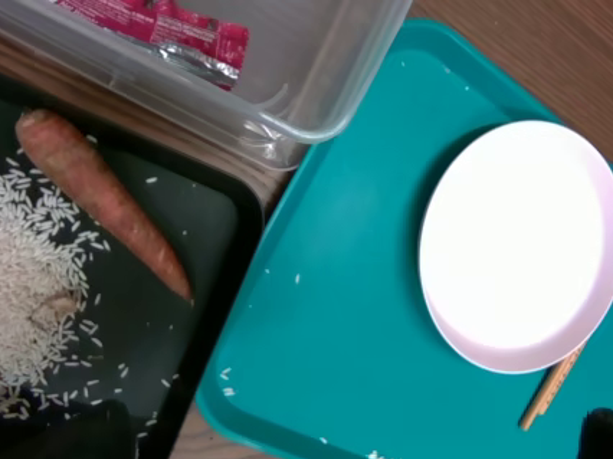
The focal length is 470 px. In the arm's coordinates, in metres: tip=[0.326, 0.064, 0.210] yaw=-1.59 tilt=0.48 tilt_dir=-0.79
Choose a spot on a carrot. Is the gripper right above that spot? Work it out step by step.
Carrot: pixel (58, 148)
Going straight down, the gripper lands at: (244, 277)
Gap right in the image: about -0.092 m
Gap up in the image: about 0.071 m
Image right, in the arm's axes = (cos(yaw), sin(yaw)) = (cos(-1.59), sin(-1.59)) = (-0.019, -1.000)
Image up, in the arm's axes = (-sin(yaw), cos(yaw)) = (1.000, -0.019)
Move = gap right * image right + gap up * image up = -0.092 * (-0.019, -1.000) + 0.071 * (1.000, -0.019) = (0.073, 0.091) m
Target = tip + move = (0.326, 0.064) + (0.073, 0.091) = (0.399, 0.155) m
Distance to move = sqrt(0.073^2 + 0.091^2) = 0.117 m
Lined up (within 0.02 m)? 0.117 >= 0.02, so no
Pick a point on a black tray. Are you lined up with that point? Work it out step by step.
Black tray: pixel (157, 333)
Going straight down, the gripper lands at: (244, 277)
Gap right in the image: about -0.051 m
Gap up in the image: about -0.034 m
Image right, in the arm's axes = (cos(yaw), sin(yaw)) = (cos(-1.59), sin(-1.59)) = (-0.019, -1.000)
Image up, in the arm's axes = (-sin(yaw), cos(yaw)) = (1.000, -0.019)
Move = gap right * image right + gap up * image up = -0.051 * (-0.019, -1.000) + (-0.034) * (1.000, -0.019) = (-0.033, 0.052) m
Target = tip + move = (0.326, 0.064) + (-0.033, 0.052) = (0.293, 0.116) m
Distance to move = sqrt((-0.033)^2 + 0.052^2) = 0.062 m
Lined up (within 0.02 m)? 0.062 >= 0.02, so no
